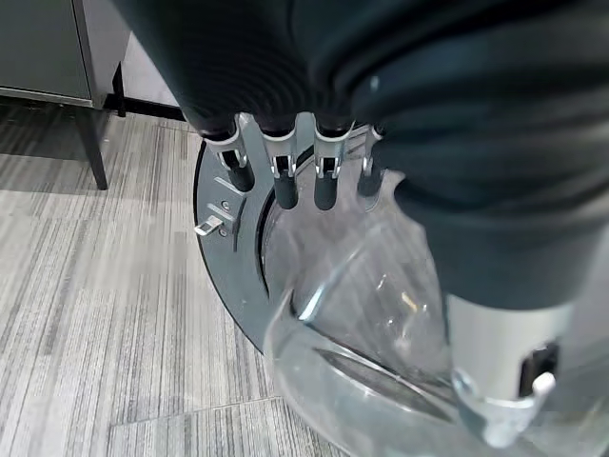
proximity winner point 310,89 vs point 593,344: point 310,89
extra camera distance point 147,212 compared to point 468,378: 72 cm
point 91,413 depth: 51 cm
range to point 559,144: 5 cm
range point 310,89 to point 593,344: 20 cm
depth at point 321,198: 17 cm
